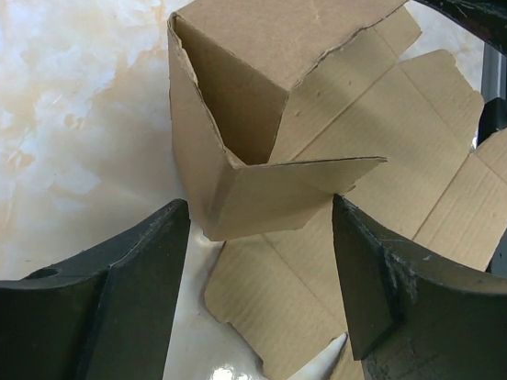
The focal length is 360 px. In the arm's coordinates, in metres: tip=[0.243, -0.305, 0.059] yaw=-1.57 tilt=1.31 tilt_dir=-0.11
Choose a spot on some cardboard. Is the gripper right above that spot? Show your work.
Cardboard: pixel (254, 52)
Spot straight below the gripper: (258, 207)
Error right in the image: about -0.023 m
Error up in the image: about 0.028 m
Image right, in the arm's axes = (cos(yaw), sin(yaw)) = (cos(-1.57), sin(-1.57)) = (0.001, -1.000)
Image up, in the arm's axes = (-sin(yaw), cos(yaw)) = (1.000, 0.001)
Move = error right * image right + error up * image up = -0.023 * (0.001, -1.000) + 0.028 * (1.000, 0.001) = (0.028, 0.023) m
Goal = tip + move = (0.243, -0.305) + (0.028, 0.023) = (0.271, -0.282) m
Length of the move = sqrt(0.028^2 + 0.023^2) = 0.036 m
Lined up (within 0.02 m)? 0.036 >= 0.02, so no
